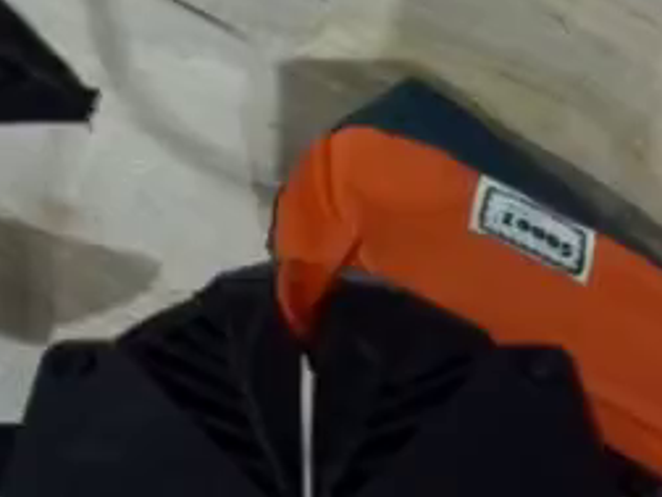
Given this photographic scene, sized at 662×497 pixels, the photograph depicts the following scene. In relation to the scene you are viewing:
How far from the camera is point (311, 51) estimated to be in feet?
0.97

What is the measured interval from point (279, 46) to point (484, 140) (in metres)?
0.07

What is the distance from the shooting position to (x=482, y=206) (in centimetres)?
23.9

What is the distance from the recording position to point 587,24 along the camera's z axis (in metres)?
0.29

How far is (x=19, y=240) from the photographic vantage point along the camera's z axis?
0.33m

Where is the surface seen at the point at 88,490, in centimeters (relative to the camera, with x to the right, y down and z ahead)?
(-3.6, 3.6, 14.1)

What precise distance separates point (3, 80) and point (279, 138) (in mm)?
148

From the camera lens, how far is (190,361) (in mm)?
166

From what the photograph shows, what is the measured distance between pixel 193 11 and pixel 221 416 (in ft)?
0.55

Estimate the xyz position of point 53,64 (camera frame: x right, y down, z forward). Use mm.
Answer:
(-51, -34, 174)

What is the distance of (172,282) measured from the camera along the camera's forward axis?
33.2 cm

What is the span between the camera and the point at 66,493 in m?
0.14

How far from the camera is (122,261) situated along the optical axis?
1.079 feet

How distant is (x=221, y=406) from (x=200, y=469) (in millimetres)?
16

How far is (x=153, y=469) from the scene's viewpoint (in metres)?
0.15

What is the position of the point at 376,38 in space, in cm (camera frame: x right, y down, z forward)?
(1.4, -6.4, 29.3)
